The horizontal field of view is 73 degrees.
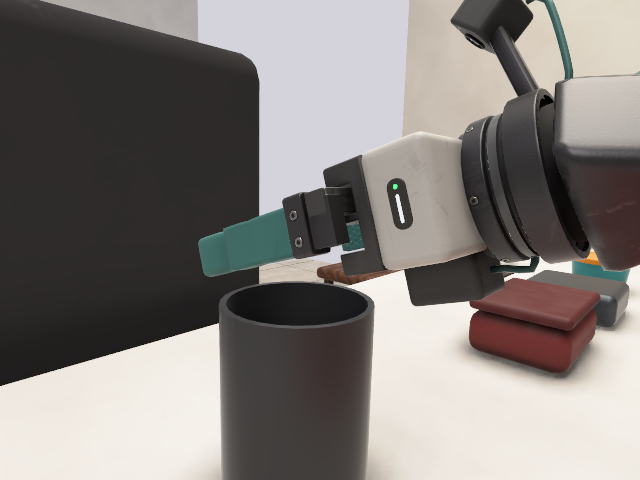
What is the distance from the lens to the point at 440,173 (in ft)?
0.508

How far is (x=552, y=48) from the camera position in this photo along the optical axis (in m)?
2.477

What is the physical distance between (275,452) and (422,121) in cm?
309.1

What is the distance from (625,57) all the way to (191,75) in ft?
8.276

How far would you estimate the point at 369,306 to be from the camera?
256 millimetres

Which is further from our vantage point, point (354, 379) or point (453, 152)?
point (354, 379)

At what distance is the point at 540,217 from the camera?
5.94 inches

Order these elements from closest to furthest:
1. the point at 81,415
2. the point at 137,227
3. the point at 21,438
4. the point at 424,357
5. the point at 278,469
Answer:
1. the point at 278,469
2. the point at 21,438
3. the point at 81,415
4. the point at 424,357
5. the point at 137,227

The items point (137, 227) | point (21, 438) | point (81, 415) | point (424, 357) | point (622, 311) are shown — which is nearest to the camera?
point (21, 438)

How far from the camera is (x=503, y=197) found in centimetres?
15.9

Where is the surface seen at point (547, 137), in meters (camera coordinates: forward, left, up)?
(0.152, -0.080, 0.036)

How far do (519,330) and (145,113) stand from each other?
538mm

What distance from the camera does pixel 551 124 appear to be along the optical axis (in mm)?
154

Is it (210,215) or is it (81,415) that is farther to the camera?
(210,215)

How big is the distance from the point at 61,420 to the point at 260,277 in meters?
3.467

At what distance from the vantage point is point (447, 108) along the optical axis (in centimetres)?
293.6

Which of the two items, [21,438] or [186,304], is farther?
[186,304]

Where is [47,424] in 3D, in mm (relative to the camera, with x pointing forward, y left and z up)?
(350, 221, -150)

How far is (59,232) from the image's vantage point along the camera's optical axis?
521 millimetres

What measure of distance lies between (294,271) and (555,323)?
11.982ft

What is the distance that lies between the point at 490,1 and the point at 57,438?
40.5cm

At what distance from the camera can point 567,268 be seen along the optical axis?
98.8cm

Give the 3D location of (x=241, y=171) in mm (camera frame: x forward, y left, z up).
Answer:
(708, 129, 113)
